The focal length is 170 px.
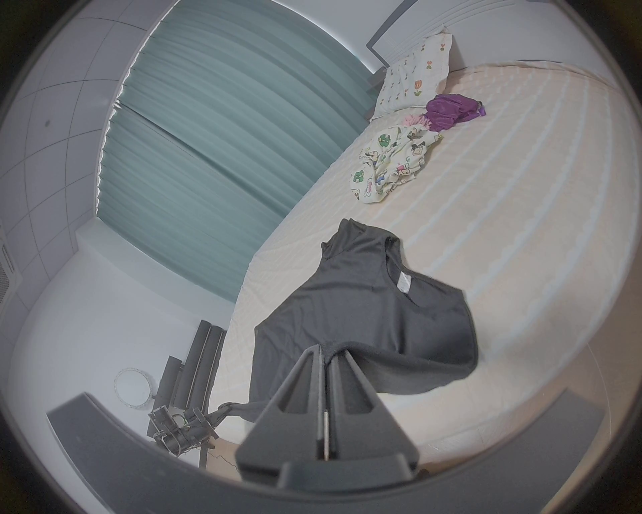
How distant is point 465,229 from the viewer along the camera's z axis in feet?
0.76

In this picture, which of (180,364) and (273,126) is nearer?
(273,126)

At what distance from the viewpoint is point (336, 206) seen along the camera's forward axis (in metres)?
0.69

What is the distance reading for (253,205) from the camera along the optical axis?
1.70 meters

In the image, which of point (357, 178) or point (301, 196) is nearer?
point (357, 178)

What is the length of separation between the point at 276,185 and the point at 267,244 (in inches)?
24.51

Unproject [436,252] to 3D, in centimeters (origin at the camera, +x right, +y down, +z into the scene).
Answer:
(19.7, -0.7, 26.1)

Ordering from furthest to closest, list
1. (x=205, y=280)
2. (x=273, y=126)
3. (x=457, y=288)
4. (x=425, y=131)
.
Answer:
(x=205, y=280)
(x=273, y=126)
(x=425, y=131)
(x=457, y=288)

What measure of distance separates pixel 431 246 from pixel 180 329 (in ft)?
9.00

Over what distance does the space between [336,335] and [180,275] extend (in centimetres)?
277.9

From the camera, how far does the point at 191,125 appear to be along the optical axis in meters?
1.11

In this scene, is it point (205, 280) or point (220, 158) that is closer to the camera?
point (220, 158)

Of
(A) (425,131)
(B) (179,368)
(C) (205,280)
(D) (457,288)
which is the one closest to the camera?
(D) (457,288)

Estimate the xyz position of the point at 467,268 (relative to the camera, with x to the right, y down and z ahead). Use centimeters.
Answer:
(21.3, 1.7, 20.5)

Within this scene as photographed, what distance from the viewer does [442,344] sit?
0.18 m

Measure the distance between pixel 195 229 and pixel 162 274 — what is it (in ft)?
3.25

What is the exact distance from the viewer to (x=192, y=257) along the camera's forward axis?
1965 mm

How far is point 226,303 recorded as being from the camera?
2.50 m

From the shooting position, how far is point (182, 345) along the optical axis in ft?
5.58

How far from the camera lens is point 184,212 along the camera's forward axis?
5.286 ft

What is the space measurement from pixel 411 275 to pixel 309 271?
1.177 ft

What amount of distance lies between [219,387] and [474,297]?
1002 mm

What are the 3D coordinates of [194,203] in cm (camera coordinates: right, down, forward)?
(-137.0, -57.6, 158.3)
